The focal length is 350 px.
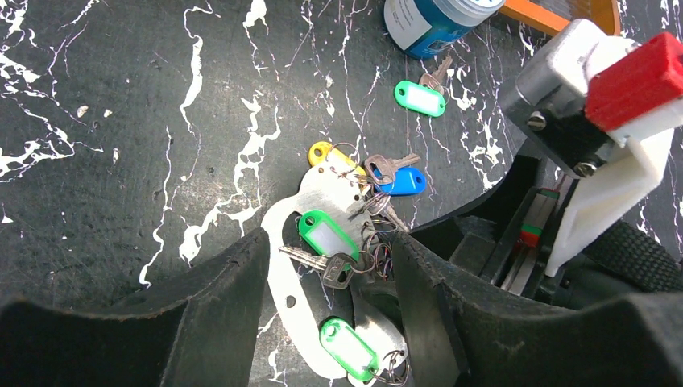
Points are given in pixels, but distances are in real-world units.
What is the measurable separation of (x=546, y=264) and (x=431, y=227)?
0.331 feet

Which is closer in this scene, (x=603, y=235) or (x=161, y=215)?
(x=603, y=235)

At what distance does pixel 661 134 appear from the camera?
98 millimetres

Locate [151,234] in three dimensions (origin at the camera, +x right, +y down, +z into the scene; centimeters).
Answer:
(-10.3, 2.1, 19.3)

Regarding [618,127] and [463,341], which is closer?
[463,341]

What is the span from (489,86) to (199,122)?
0.873 ft

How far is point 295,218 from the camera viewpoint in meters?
0.230

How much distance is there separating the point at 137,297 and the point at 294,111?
0.600 feet

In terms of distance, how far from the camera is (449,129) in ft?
0.985

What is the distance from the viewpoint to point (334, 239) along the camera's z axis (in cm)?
23.4

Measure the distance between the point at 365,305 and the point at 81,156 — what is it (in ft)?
0.634

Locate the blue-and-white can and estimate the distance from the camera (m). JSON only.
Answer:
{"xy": [428, 25], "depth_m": 0.256}

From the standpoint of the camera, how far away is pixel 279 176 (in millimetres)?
230

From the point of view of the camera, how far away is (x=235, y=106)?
0.734 ft

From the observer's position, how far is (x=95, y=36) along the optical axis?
0.640 ft

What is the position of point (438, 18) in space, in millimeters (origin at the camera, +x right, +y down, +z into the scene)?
(75, -128, 249)

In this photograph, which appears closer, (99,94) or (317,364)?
(99,94)

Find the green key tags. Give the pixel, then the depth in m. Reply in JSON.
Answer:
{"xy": [326, 235], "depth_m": 0.232}

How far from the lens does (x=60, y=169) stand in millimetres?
180
